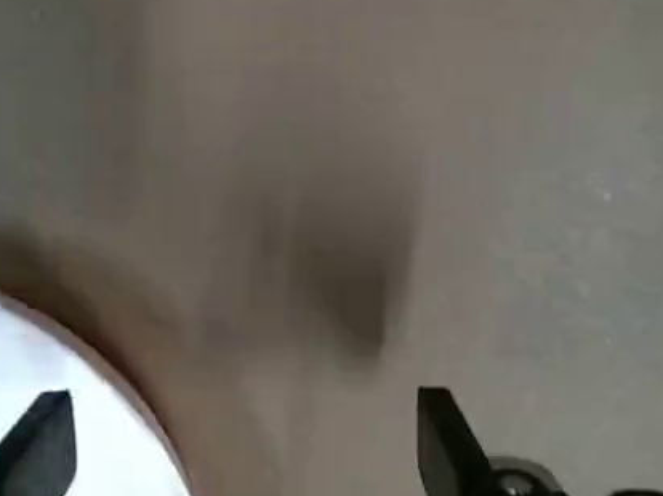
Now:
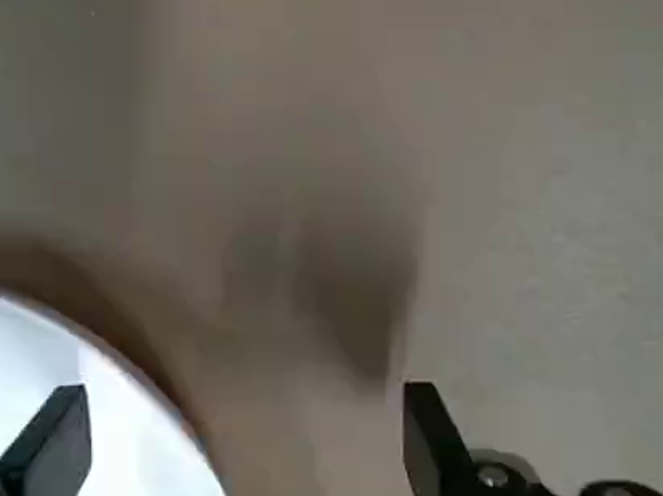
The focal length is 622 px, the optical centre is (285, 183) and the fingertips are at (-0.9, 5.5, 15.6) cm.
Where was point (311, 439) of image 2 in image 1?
[292, 431]
